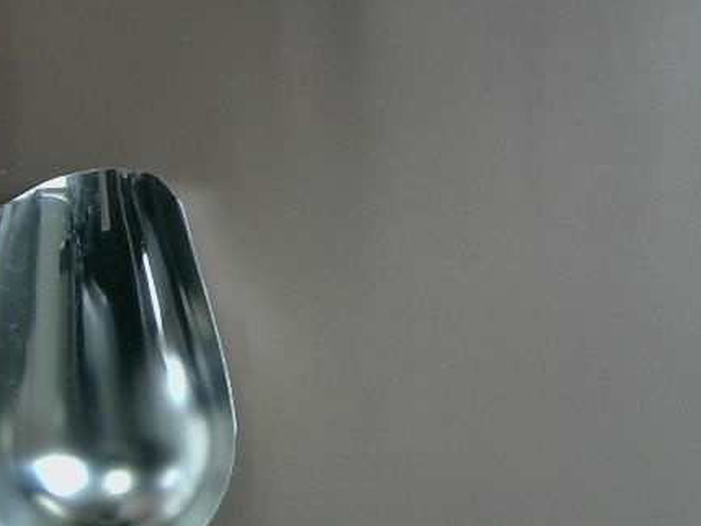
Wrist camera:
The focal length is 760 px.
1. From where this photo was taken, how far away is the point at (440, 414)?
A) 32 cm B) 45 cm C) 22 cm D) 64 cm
A)
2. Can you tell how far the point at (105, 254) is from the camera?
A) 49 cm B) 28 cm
B)
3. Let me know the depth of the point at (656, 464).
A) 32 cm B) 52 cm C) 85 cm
A)
